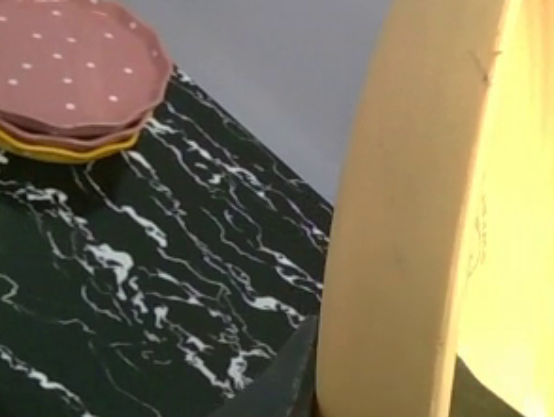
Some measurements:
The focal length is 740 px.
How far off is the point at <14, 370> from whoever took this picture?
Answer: 54.4 cm
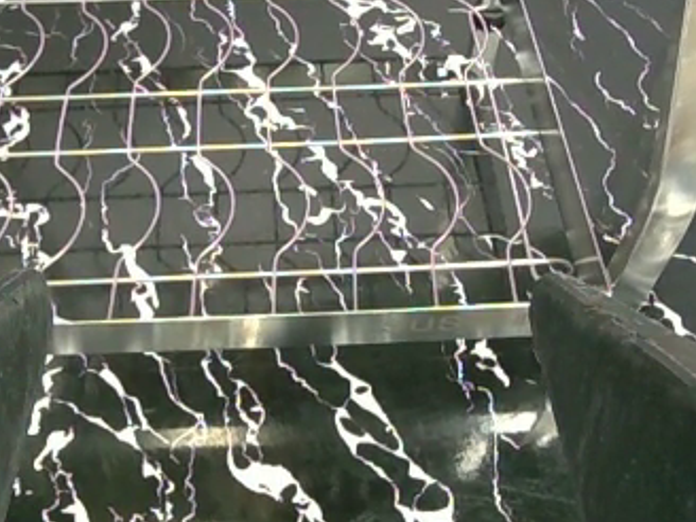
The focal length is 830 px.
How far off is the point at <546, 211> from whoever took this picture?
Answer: 48.3 cm
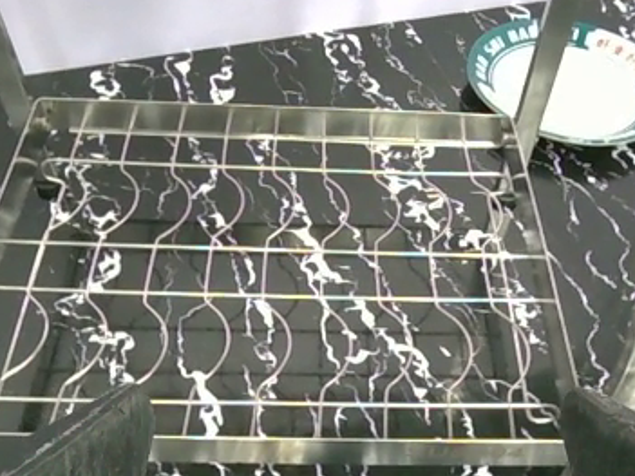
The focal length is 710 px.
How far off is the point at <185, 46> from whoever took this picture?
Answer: 74.0 cm
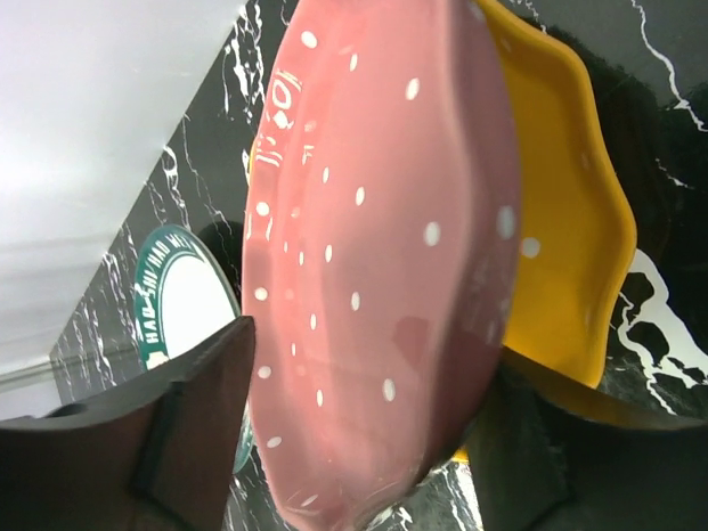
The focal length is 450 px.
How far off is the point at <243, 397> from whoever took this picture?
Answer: 13.0 cm
